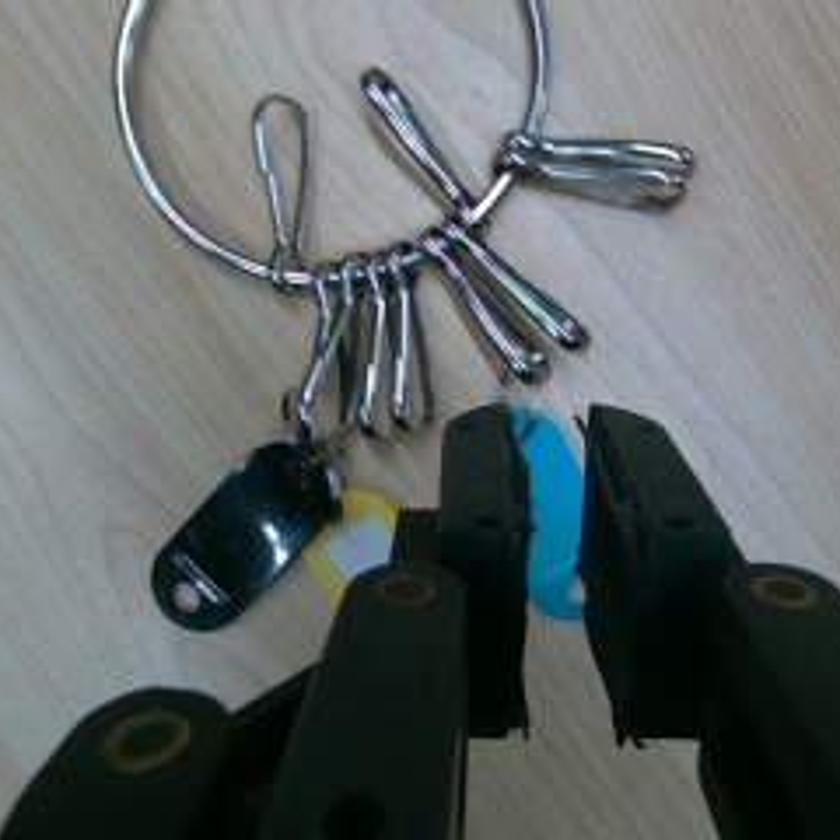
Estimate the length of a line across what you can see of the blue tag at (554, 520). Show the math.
Physical span ≈ 4.2 cm
Endpoints: (546, 419), (563, 617)
Apparent span = √((563 - 546)² + (617 - 419)²) = 199 px
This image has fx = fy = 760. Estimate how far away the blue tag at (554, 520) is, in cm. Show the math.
Distance from the camera = focal length · physical span / apparent span = 760 · 4.2 / 199 = 16.0 cm
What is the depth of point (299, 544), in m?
0.155
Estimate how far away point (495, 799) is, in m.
0.166
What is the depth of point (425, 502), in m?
0.160
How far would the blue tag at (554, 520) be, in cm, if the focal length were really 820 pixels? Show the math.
Distance from the camera = focal length · physical span / apparent span = 820 · 4.2 / 199 = 17.3 cm
